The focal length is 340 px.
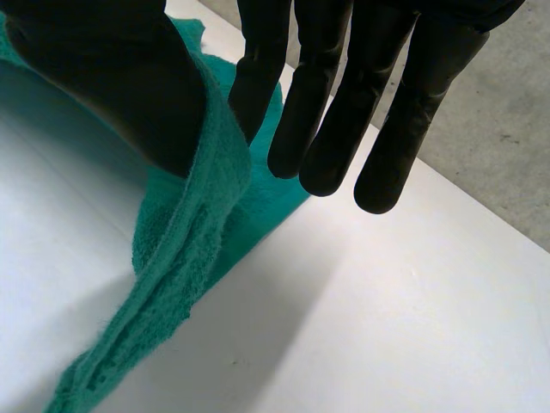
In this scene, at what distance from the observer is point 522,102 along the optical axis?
0.518 m

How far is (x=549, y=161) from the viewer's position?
0.526 metres

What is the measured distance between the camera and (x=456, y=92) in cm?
55.4

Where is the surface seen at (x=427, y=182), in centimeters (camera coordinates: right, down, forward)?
(24.3, -3.2, 52.6)

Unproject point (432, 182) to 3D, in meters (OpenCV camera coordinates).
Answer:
(0.257, -0.033, 0.539)

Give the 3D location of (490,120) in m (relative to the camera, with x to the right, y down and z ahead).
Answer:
(0.355, -0.136, 0.545)

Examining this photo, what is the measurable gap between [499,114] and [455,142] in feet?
0.245

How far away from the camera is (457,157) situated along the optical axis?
0.587 metres

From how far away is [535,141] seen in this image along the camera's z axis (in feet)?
1.725

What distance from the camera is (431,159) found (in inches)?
23.91

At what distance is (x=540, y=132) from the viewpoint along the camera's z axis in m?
0.519

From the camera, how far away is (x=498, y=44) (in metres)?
0.507

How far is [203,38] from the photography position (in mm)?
585
